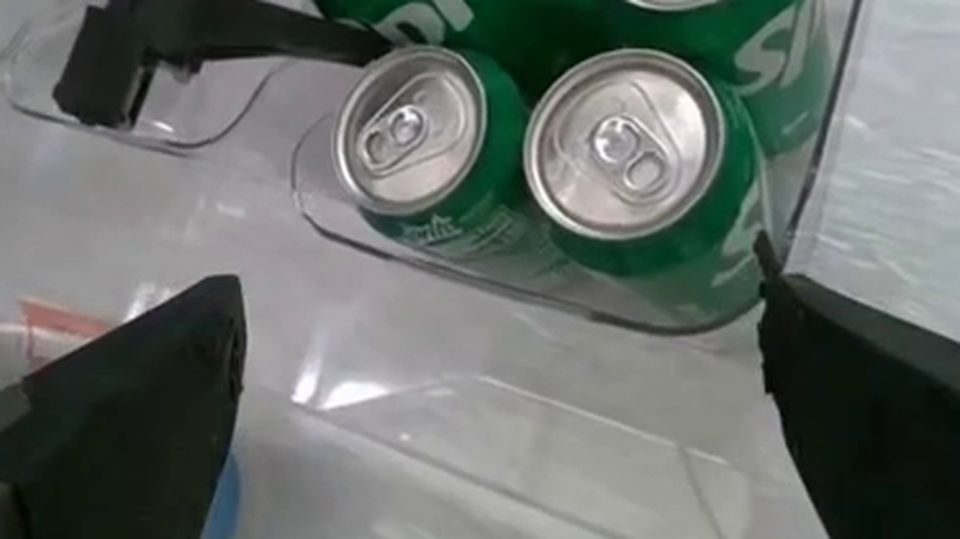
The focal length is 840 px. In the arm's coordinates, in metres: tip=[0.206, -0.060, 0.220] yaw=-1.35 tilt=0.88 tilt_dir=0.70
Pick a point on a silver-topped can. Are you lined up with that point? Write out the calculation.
Silver-topped can: pixel (429, 124)
Going straight down, the gripper lands at: (779, 440)
Error right in the image ≈ -0.069 m
Error up in the image ≈ 0.084 m
Image right, in the arm's axes = (cos(yaw), sin(yaw)) = (cos(-1.35), sin(-1.35)) = (0.219, -0.976)
Image up, in the arm's axes = (-sin(yaw), cos(yaw)) = (0.976, 0.219)
Move = error right × image right + error up × image up = -0.069 × (0.219, -0.976) + 0.084 × (0.976, 0.219) = (0.067, 0.086) m
New position = tip + move = (0.206, -0.060) + (0.067, 0.086) = (0.273, 0.026) m
Length of the move = √(0.067² + 0.086²) = 0.109 m
Lined up (within 0.02 m)? 0.109 ≥ 0.02, so no
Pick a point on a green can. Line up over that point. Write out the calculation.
Green can: pixel (640, 142)
Going straight down, the gripper lands at: (779, 440)
Error right in the image ≈ -0.007 m
Error up in the image ≈ 0.066 m
Image right, in the arm's axes = (cos(yaw), sin(yaw)) = (cos(-1.35), sin(-1.35)) = (0.219, -0.976)
Image up, in the arm's axes = (-sin(yaw), cos(yaw)) = (0.976, 0.219)
Move = error right × image right + error up × image up = -0.007 × (0.219, -0.976) + 0.066 × (0.976, 0.219) = (0.063, 0.021) m
New position = tip + move = (0.206, -0.060) + (0.063, 0.021) = (0.269, -0.039) m
Length of the move = √(0.063² + 0.021²) = 0.066 m
Lined up already (within 0.02 m)? 0.066 ≥ 0.02, so no
